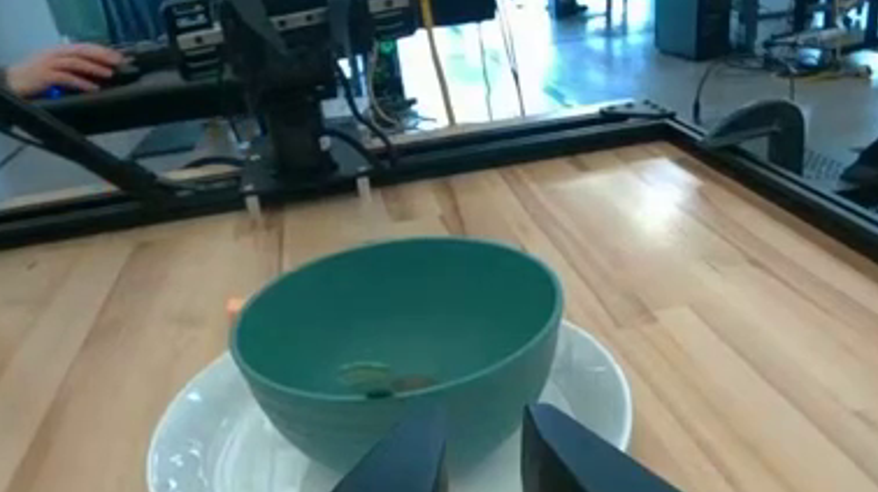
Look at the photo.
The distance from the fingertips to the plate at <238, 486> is 27.0 cm.
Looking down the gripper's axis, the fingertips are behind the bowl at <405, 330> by 28.2 cm.
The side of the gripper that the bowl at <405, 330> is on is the left.
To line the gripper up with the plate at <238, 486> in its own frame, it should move 9.8 cm to the left and 14.8 cm down.
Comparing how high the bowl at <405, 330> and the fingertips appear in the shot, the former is higher.
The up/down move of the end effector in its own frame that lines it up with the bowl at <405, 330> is 10.2 cm down.
